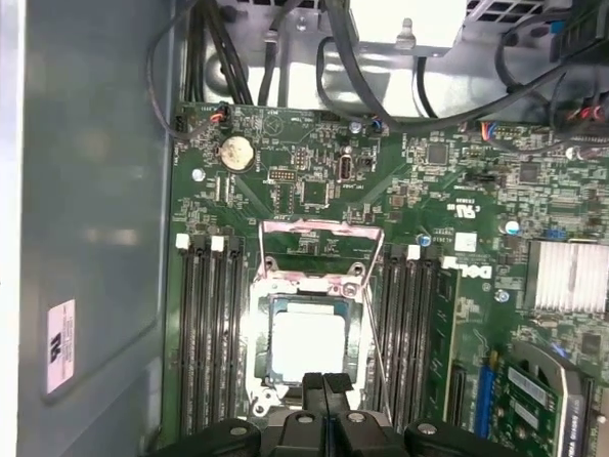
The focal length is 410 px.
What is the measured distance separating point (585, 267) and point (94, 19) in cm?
29.2

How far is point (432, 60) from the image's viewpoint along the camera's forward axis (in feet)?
0.86

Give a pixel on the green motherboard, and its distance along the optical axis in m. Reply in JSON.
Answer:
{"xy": [435, 189], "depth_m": 0.256}

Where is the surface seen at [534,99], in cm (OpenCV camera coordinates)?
(14.4, -8.0, 25.4)

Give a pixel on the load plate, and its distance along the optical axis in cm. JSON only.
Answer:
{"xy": [319, 252], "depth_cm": 25.6}

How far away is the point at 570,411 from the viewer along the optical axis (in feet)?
0.63

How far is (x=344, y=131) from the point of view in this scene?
253 millimetres

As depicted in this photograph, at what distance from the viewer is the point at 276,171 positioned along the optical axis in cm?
25.3

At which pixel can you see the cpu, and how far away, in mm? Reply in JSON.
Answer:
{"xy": [307, 338], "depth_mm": 250}

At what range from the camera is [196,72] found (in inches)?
10.39

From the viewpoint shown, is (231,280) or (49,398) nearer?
(49,398)

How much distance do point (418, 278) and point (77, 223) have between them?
0.19 m

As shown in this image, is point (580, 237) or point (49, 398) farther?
point (580, 237)

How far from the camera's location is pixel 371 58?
0.26m

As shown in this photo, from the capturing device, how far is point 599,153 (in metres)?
0.26

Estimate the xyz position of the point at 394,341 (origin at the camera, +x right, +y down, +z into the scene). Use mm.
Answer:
(57, 72, 258)

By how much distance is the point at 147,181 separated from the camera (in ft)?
0.73

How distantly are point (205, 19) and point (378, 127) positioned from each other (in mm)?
131

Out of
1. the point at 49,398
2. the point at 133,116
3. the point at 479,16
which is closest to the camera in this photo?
the point at 49,398

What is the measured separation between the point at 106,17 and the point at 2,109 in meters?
0.08
